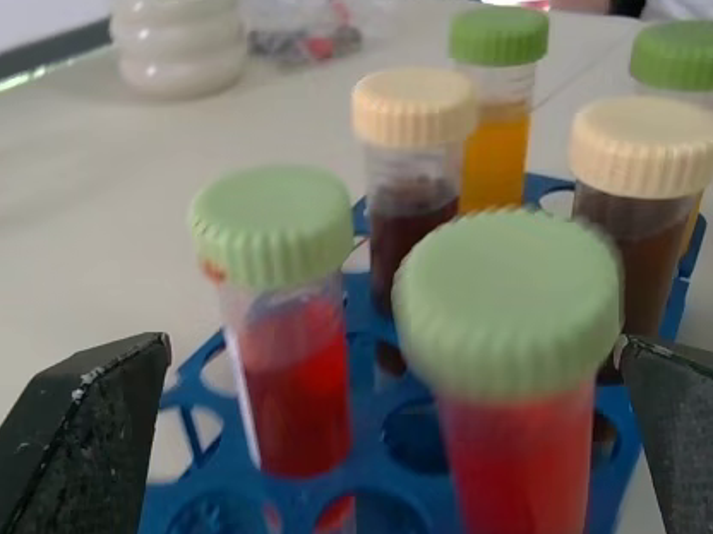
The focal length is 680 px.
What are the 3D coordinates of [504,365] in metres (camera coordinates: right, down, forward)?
(0.022, 0.015, 0.102)

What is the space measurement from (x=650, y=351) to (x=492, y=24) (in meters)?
0.178

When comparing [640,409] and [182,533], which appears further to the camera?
[182,533]

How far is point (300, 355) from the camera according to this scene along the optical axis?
15.6 cm

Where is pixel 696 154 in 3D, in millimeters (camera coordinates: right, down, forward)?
(79, -26, 160)

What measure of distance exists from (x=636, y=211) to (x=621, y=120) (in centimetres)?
2.3

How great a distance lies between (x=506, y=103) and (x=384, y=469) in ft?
0.479

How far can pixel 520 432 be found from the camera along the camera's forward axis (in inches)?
4.47

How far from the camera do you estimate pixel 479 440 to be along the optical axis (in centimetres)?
11.8

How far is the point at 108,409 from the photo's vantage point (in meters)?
0.075

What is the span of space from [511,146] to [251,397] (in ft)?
0.492

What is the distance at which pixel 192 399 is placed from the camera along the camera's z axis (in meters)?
0.194

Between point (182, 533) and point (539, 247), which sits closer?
point (539, 247)

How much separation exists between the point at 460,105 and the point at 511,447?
0.109 m

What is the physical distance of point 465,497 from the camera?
13.4 centimetres

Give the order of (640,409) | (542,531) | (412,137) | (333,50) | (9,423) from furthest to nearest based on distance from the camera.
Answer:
1. (333,50)
2. (412,137)
3. (542,531)
4. (640,409)
5. (9,423)

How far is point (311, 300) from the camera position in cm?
14.9

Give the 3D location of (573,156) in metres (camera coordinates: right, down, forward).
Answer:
(0.054, -0.028, 0.173)

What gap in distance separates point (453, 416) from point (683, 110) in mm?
108

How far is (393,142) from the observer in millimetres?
194

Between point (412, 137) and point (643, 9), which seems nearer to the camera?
point (412, 137)

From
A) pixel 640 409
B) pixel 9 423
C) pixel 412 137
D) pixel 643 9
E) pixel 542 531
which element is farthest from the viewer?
pixel 643 9

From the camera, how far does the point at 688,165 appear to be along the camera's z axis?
0.527ft
